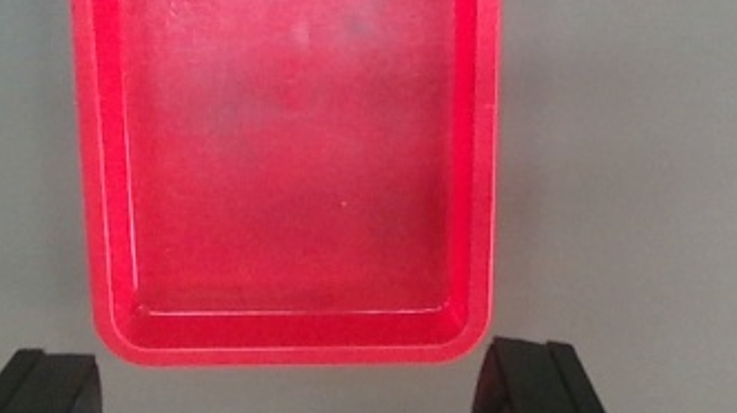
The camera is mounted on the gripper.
Teleop check — nudging the hand 70 cm forward, would it still be short of the red tray at pixel (287, 112)? Format: JSON
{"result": false}
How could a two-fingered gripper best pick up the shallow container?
Pinch one of its raised rims with a finger on either side of the wall, and keep it level while lifting.
Lateral offset, tool tip to the red tray at pixel (287, 112)? [cm] Format: JSON Use signs: + is right.
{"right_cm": -2.7}
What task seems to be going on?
Perhaps approaching an empty tray, though it's unclear
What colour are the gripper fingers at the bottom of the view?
Black
